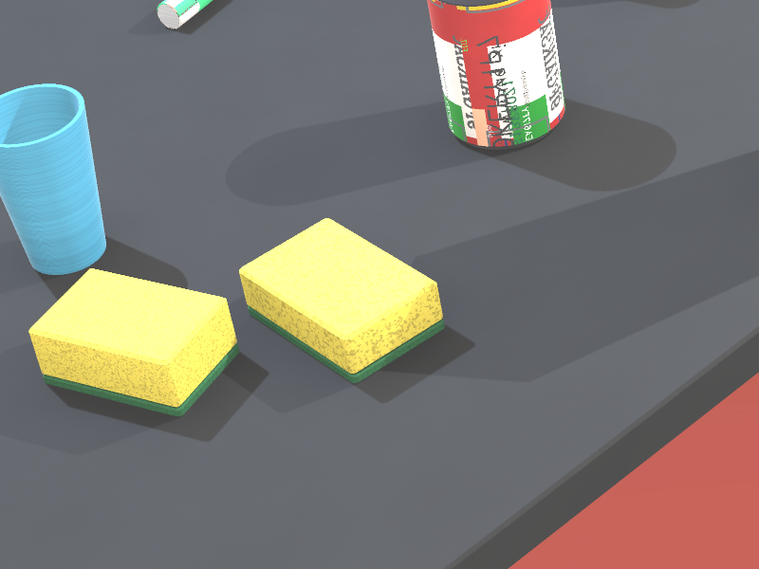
(1) Tell me how far into the scene the sponge at (x=135, y=341) sits, measured from the camera. Answer in a sentence.
Solution: The camera sees the sponge at (x=135, y=341) at a depth of 1.30 m.
(2) Tell me how far into the scene the point at (x=255, y=86) sits, measured from the camera. Answer in a sentence.
Solution: The camera sees the point at (x=255, y=86) at a depth of 1.58 m.
(3) Tell me how far into the scene the cup at (x=50, y=177) sits, measured from the camera. Answer in a sentence.
Solution: The camera sees the cup at (x=50, y=177) at a depth of 1.39 m.
(4) Tell me how far into the scene the point at (x=580, y=320) sits, measured from the camera. Answer in a sentence.
Solution: The camera sees the point at (x=580, y=320) at a depth of 1.32 m.
(5) Tell me how far into the scene the point at (x=749, y=206) sits, measured from the camera. Answer in a sentence.
Solution: The camera sees the point at (x=749, y=206) at a depth of 1.38 m.
(6) Tell me how far into the scene the point at (x=260, y=411) sits, measured from the camera. Answer in a sentence.
Solution: The camera sees the point at (x=260, y=411) at a depth of 1.30 m.
(7) Give the depth of the point at (x=452, y=77) relative to the camera. Answer in a sentence.
Solution: The range from the camera to the point at (x=452, y=77) is 1.45 m.
